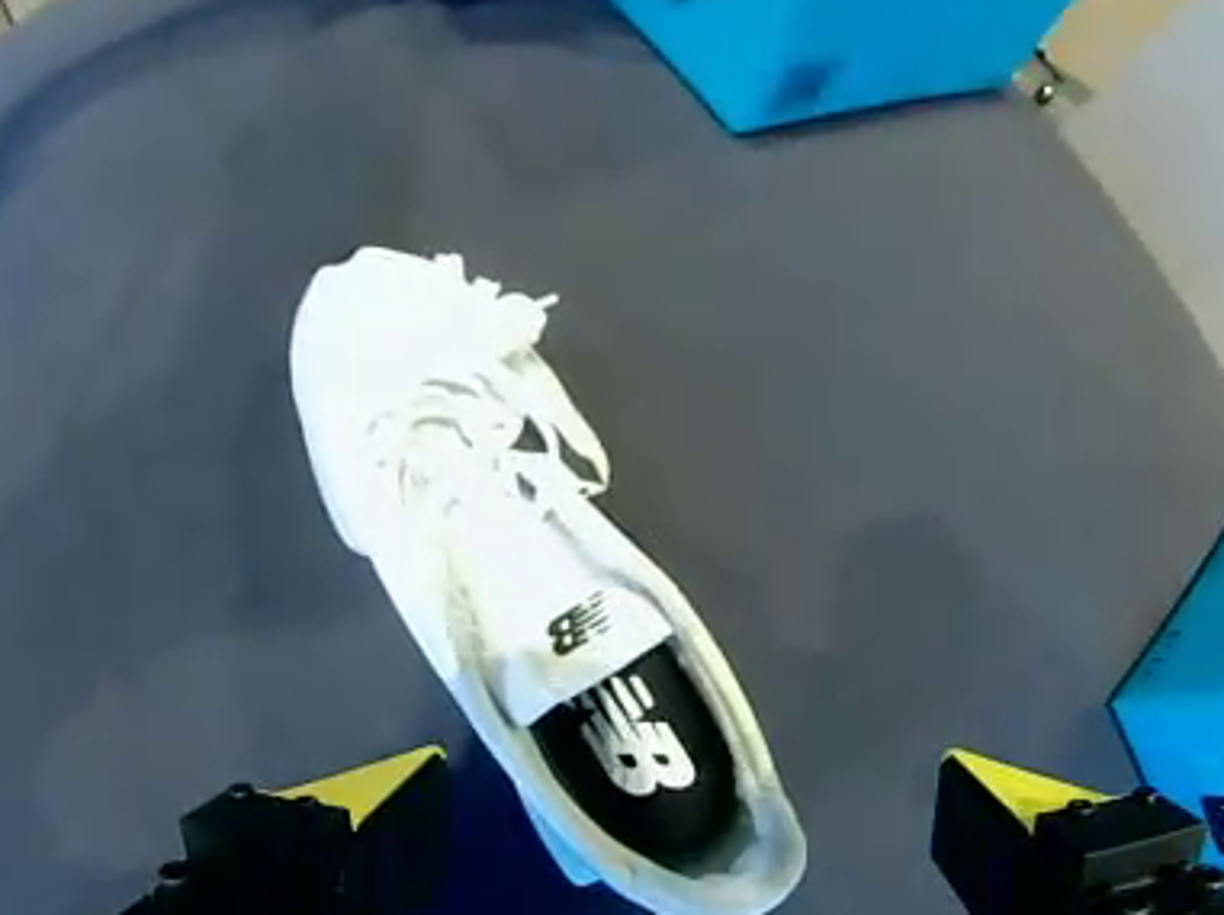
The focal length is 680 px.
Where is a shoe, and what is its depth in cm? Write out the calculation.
Location: (489, 550)
Opposite edges: (421, 650), (635, 547)
Apparent size = √((635 - 421)² + (650 - 547)²) = 237 px
Physical size ≈ 7.0 cm
Depth = focal length · physical size / apparent size = 680 · 7.0 / 237 = 20.1 cm
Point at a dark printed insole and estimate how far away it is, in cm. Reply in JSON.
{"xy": [624, 743], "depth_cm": 23.6}
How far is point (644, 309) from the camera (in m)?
0.324
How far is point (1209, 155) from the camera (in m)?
1.064
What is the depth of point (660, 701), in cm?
24.2
